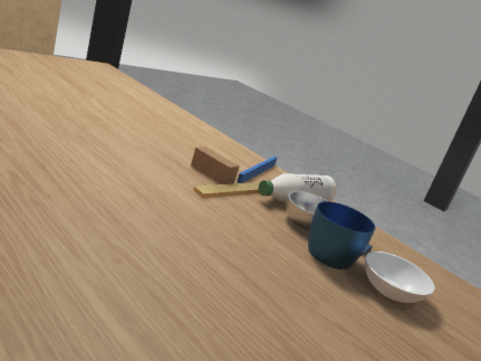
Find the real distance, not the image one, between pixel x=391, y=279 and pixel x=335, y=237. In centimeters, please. 13
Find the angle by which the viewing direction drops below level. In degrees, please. 21
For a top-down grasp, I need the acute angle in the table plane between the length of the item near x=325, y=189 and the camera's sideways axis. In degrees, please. 32
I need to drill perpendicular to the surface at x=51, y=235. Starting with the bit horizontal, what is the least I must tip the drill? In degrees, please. 90
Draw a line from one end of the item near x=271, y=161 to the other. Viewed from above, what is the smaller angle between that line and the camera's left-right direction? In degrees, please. 64
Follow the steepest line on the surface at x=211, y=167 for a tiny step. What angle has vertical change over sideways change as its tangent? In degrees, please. 90
